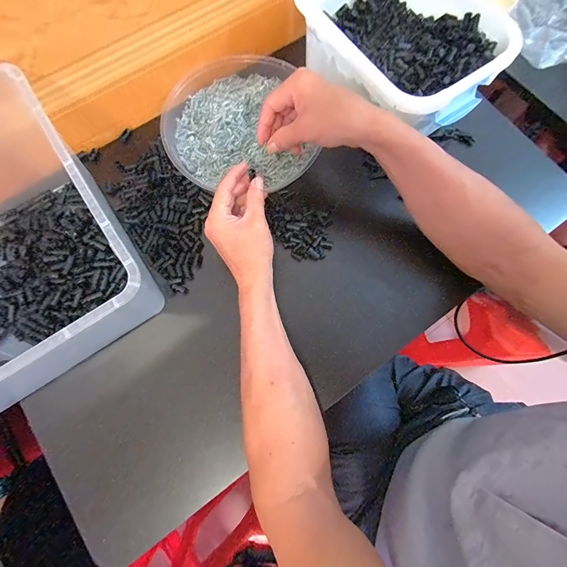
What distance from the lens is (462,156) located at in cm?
46.2

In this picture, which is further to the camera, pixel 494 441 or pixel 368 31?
pixel 368 31

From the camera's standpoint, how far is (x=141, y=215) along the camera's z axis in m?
0.40

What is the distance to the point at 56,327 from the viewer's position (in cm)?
35.8

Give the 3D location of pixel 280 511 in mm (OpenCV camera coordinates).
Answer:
(-3, 204, 254)

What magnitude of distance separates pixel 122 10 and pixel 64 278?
0.32 m

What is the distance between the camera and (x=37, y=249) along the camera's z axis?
368mm

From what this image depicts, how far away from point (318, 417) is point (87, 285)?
326 millimetres

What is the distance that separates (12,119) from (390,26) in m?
0.53

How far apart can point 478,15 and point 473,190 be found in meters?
0.24

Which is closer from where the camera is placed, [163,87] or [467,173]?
[467,173]

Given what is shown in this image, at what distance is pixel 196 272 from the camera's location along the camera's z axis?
394 mm

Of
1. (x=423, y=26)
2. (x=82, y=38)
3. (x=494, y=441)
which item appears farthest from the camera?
(x=423, y=26)

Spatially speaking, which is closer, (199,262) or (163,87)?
(199,262)

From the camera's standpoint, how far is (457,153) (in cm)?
46.1

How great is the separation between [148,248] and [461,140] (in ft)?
1.65

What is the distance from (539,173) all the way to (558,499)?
445 millimetres

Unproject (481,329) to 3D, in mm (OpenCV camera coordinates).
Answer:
(493, 114, 707)

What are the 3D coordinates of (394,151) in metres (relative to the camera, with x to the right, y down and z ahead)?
(0.121, -0.144, 0.309)

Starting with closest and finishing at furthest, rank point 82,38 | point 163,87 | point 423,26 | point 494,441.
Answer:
point 494,441 < point 82,38 < point 423,26 < point 163,87

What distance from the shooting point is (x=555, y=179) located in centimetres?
43.4

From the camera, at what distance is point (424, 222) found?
0.36 metres

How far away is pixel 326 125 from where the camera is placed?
303mm
